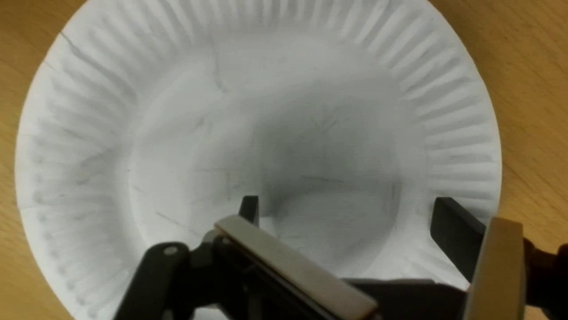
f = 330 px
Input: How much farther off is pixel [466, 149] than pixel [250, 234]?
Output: 5.0 centimeters
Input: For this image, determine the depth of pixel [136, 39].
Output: 15.5 centimeters
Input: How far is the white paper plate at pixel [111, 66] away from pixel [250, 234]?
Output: 11.2 centimeters
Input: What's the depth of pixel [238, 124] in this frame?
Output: 16.6 centimeters
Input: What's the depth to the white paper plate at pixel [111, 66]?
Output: 15.7 centimeters
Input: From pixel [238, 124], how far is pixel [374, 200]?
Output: 8.1 centimeters
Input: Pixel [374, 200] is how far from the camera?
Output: 17.2 centimeters
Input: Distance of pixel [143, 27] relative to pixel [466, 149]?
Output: 16.5 centimeters
